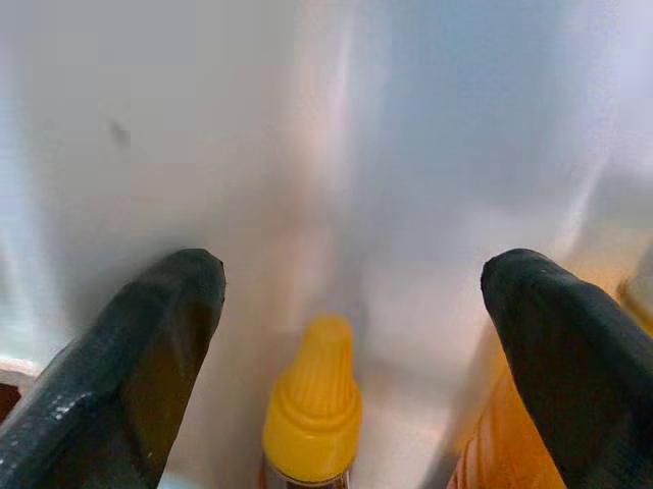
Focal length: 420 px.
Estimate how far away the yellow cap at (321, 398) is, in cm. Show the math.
True size ≈ 2.8 cm
Edges: (274, 392), (360, 404)
Size in the image = √((360 - 274)² + (404 - 392)²) = 87 px
Distance from the camera = focal length · true size / size in the image = 420 · 2.8 / 87 = 13.5 cm
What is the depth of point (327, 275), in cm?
15.9
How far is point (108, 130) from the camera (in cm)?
7.2
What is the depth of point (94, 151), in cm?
7.2
